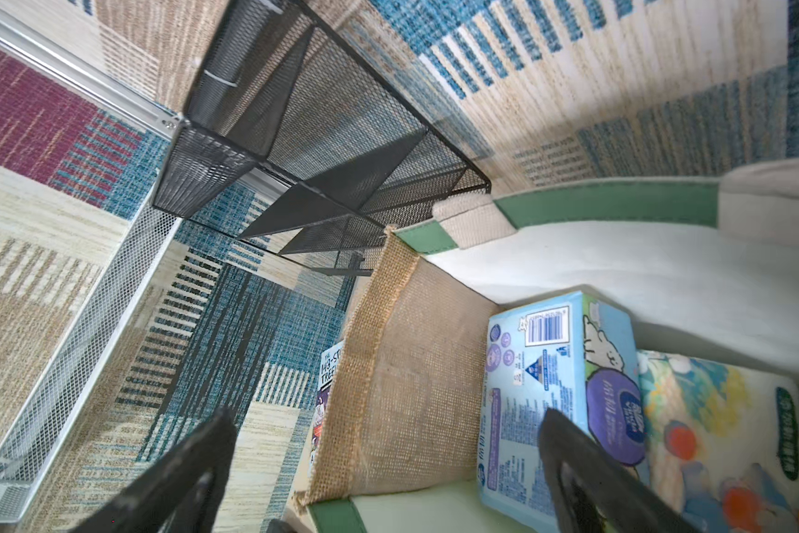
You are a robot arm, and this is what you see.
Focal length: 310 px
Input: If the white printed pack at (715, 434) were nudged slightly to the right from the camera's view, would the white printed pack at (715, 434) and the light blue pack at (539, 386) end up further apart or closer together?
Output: Further apart
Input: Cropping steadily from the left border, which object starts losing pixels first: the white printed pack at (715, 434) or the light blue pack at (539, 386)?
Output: The light blue pack
